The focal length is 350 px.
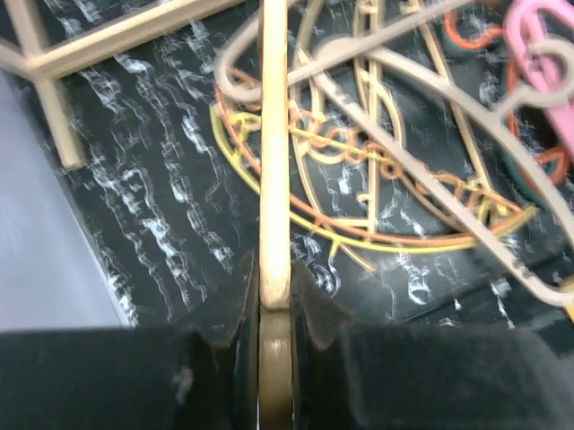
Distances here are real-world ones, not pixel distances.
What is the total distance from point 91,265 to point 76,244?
36 mm

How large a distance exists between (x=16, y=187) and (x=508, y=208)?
62.0 centimetres

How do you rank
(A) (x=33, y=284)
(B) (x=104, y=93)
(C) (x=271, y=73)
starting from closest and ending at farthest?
(C) (x=271, y=73)
(A) (x=33, y=284)
(B) (x=104, y=93)

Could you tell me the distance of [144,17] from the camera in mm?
440

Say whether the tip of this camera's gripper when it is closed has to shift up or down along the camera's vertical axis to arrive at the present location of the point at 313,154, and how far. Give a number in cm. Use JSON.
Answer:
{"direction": "up", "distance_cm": 10.1}

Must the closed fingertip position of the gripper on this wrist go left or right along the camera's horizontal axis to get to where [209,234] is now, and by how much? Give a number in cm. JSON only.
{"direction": "left", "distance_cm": 9.6}

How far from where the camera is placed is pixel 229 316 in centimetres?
8.2

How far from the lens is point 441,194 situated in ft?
1.345

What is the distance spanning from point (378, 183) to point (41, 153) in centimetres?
47.5

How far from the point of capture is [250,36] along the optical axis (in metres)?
0.437

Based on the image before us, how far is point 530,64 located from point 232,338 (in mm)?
490

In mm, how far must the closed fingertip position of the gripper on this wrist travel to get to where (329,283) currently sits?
334

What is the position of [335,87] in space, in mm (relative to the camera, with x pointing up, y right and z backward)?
(159, 68, -430)

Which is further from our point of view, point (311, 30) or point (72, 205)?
point (72, 205)

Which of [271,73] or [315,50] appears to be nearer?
[271,73]

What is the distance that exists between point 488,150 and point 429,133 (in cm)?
7.8

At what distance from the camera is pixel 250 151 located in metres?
0.463

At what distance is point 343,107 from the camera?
429 mm

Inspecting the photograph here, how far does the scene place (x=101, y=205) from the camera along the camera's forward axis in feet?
1.624

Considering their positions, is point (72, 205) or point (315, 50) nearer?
point (315, 50)

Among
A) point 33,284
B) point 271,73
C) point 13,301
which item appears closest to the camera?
point 271,73

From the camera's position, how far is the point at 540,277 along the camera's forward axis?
0.447 m

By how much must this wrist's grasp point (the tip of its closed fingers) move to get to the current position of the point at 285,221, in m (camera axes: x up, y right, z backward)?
(0.017, 0.004, 0.018)

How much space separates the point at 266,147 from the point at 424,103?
0.382 m

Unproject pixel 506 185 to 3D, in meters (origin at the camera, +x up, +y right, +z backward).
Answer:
(0.040, 0.288, -0.445)

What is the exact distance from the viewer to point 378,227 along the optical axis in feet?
1.509

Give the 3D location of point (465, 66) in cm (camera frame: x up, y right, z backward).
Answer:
(19.3, 23.6, -44.6)
